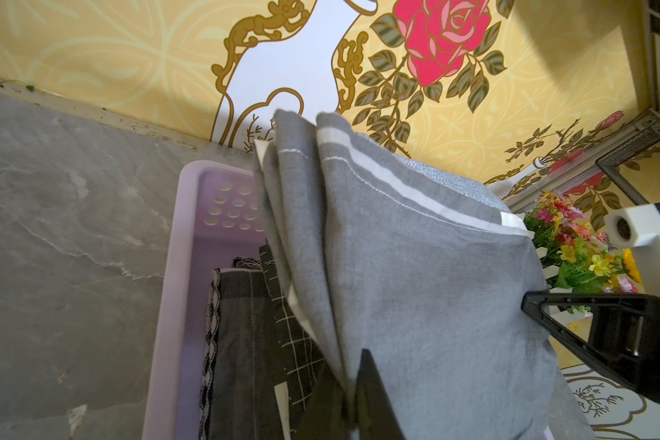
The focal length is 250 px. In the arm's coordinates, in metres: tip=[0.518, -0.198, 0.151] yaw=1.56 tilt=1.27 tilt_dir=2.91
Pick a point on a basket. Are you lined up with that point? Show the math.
Basket: at (168, 294)
Where the gripper would land if it went straight down: (239, 405)
Gap right in the picture ≈ -0.065 m
Gap up in the picture ≈ 0.034 m
Picture right, in the arm's axes = (cos(yaw), sin(yaw)) = (cos(1.56), sin(1.56)) = (0.011, 1.000)
Picture up, in the arm's axes = (-sin(yaw), cos(yaw)) = (-1.000, 0.011)
Move = gap right × picture right + gap up × picture up = -0.065 × (0.011, 1.000) + 0.034 × (-1.000, 0.011) = (-0.035, -0.065) m
Goal = tip + move = (0.518, -0.198) + (-0.035, -0.065) = (0.483, -0.263) m
Length of the move = √((-0.035)² + (-0.065)²) = 0.074 m
Lined up (within 0.02 m)? 0.074 ≥ 0.02, so no
